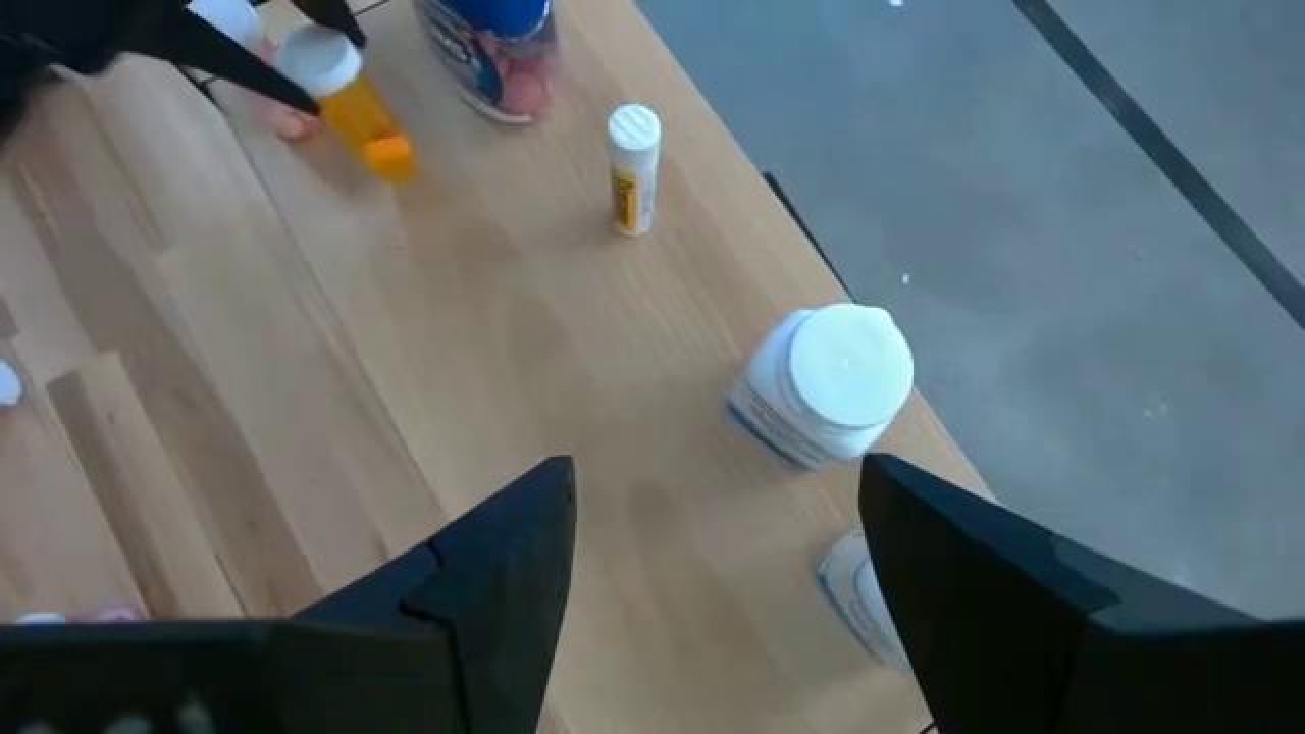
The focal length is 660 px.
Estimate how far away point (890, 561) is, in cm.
9.4
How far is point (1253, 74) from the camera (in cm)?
156.5
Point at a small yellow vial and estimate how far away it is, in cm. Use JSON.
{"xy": [319, 60], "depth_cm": 23.0}
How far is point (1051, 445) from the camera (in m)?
1.32
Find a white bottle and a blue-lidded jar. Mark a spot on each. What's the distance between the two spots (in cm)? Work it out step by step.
White bottle: pixel (822, 388), depth ≈ 19.7 cm
Blue-lidded jar: pixel (492, 33), depth ≈ 24.1 cm
Offset in the image plane ≈ 17.0 cm
Depth offset = 24.1 - 19.7 = 4.4 cm
Distance = √(offset in the image plane² + depth offset²) = √(17.0² + 4.4²) = 17.6 cm
